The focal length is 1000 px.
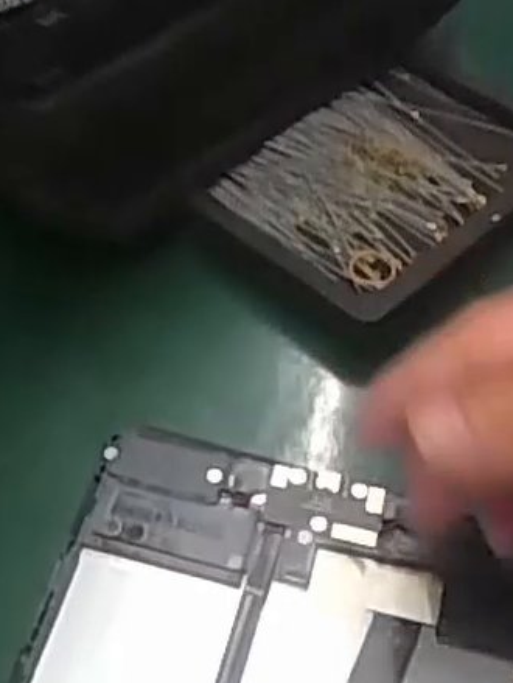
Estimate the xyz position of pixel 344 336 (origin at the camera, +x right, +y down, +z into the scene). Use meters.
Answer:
(0.034, -0.002, 0.394)

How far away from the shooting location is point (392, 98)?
0.47m

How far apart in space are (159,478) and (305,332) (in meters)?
0.11

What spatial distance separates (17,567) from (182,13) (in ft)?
0.90

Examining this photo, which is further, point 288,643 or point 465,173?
point 465,173

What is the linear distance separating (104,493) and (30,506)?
6.52 inches

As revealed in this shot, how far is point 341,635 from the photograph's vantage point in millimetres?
298

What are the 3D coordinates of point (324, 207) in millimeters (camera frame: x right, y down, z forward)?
(28, -56, 422)

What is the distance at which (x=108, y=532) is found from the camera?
12.35 inches

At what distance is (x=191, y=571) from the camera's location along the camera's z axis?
309 mm

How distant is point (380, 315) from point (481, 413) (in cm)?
14.1

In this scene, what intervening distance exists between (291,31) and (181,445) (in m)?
0.20

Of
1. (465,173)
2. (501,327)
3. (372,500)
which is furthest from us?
(465,173)

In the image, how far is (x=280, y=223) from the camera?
0.42 m

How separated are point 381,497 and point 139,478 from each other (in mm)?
78

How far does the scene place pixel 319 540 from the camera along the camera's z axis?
31.5cm

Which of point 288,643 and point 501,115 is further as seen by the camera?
point 501,115

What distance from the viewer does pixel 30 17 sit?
1.066ft

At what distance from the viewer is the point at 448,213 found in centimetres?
42.4

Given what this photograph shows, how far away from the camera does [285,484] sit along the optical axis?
325 mm

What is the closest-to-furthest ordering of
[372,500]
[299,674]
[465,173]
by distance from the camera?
1. [299,674]
2. [372,500]
3. [465,173]

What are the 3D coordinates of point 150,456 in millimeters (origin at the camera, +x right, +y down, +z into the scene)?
(-35, 38, 330)

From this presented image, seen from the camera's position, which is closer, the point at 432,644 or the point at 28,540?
the point at 432,644
